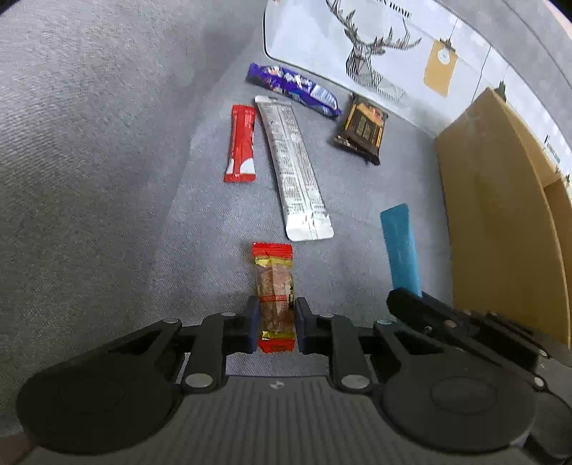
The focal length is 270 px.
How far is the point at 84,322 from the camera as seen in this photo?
0.089 m

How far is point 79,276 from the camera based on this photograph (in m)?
0.085

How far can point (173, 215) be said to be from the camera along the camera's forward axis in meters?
0.181

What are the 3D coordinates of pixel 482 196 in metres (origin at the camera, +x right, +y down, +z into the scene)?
(0.228, -0.048, 0.233)

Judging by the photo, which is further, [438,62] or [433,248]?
[438,62]

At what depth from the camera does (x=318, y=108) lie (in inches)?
10.50

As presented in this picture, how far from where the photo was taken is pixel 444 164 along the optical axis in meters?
0.310

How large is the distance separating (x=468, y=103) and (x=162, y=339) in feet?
1.949

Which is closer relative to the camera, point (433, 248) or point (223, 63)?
point (223, 63)

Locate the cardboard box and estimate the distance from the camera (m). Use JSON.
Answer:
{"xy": [501, 233], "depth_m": 0.198}

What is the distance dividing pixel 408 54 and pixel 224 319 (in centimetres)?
50.2

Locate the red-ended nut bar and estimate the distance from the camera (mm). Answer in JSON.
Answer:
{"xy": [274, 286], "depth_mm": 152}

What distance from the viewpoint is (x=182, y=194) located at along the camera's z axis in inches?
7.45

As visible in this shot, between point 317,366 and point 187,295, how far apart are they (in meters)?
0.103

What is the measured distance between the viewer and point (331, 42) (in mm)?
333

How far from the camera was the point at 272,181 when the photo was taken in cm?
21.7

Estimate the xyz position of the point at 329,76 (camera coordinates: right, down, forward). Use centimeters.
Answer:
(6.7, -22.3, 30.9)

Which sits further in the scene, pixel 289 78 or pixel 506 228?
pixel 289 78

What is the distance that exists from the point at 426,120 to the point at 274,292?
0.388 metres
